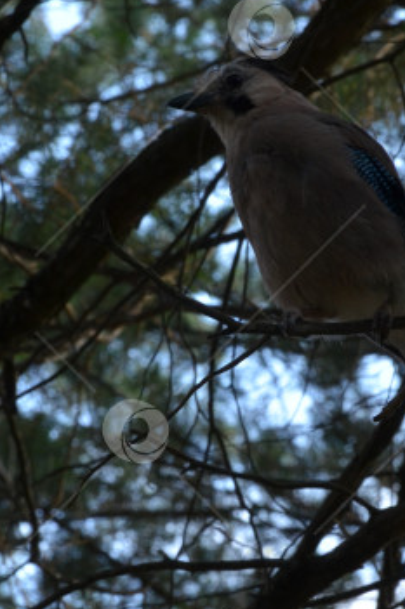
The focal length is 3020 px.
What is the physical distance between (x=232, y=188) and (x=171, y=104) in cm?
44

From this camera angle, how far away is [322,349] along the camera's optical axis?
11.6 m

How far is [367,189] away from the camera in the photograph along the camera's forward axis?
8.36m

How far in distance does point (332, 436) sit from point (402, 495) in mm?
2760

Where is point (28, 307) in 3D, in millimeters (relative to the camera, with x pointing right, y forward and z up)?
(-504, 8756, -10)

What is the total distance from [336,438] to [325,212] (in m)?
3.05

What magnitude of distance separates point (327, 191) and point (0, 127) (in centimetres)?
287

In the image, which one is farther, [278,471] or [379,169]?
[278,471]

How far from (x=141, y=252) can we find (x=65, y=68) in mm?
917

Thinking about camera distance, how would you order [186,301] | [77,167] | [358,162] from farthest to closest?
[77,167] → [358,162] → [186,301]

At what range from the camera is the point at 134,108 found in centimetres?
1095

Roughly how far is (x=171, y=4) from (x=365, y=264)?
3194 millimetres

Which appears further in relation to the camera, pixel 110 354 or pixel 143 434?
pixel 110 354

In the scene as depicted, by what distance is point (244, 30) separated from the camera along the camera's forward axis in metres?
6.53

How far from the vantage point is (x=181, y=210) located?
10988mm

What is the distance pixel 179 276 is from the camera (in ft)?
25.9

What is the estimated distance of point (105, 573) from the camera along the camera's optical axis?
673 cm

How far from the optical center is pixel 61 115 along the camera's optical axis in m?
11.1

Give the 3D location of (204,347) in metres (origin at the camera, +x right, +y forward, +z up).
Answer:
(0.01, 11.93, -0.17)

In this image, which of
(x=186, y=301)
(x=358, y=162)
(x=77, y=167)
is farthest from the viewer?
(x=77, y=167)

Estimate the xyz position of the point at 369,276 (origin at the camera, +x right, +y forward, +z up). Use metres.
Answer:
(0.45, 8.18, 0.08)

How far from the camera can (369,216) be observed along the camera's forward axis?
8.25 m

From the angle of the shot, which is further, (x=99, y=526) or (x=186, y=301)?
(x=99, y=526)
